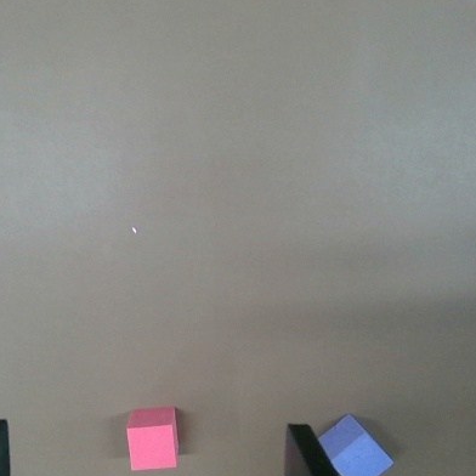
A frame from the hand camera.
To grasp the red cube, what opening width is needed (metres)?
0.066
